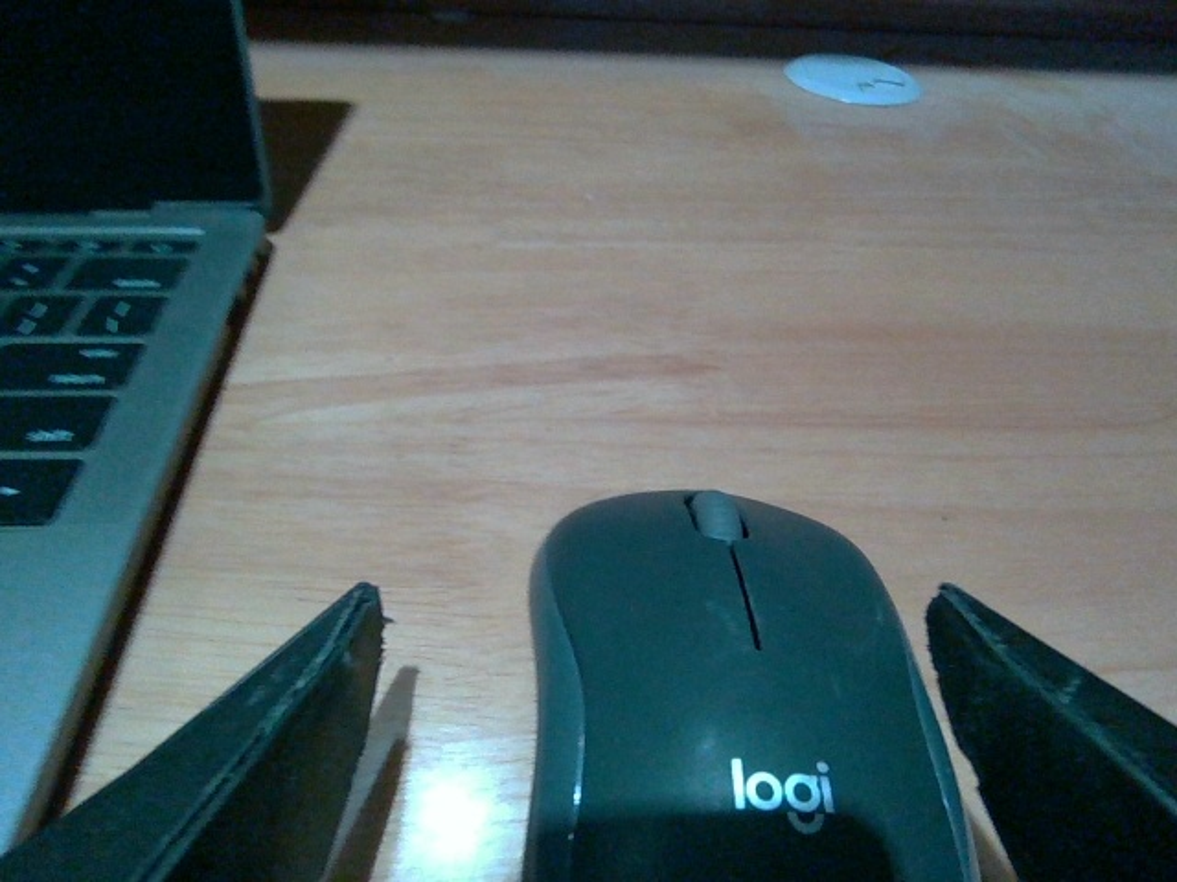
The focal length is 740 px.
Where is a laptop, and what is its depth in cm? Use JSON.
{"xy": [92, 368], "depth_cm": 16.4}
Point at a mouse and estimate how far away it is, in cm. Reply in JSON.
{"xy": [736, 719], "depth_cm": 9.0}
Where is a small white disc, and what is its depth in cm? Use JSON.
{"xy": [850, 78], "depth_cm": 37.9}
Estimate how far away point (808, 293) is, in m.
0.228
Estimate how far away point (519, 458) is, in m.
0.169
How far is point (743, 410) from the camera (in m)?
0.186
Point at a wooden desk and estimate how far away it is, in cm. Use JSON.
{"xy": [607, 331], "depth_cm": 20.7}
